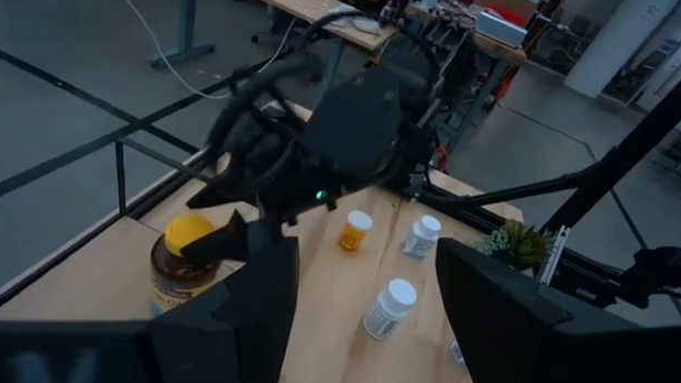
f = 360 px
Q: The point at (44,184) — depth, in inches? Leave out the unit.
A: 61.7
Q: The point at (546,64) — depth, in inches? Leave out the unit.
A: 211.1
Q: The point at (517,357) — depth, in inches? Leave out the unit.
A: 2.7
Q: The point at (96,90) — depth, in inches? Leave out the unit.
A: 85.5
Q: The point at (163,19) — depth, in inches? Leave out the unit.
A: 127.7
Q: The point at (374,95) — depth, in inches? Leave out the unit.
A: 10.0
